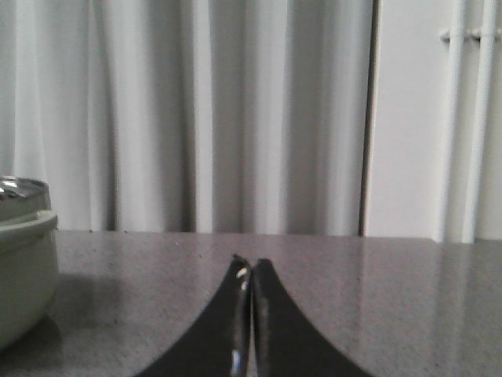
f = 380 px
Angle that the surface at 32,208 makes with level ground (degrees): 74°
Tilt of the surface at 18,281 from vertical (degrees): 3°
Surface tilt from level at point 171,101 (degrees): 86°
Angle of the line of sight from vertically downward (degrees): 81°
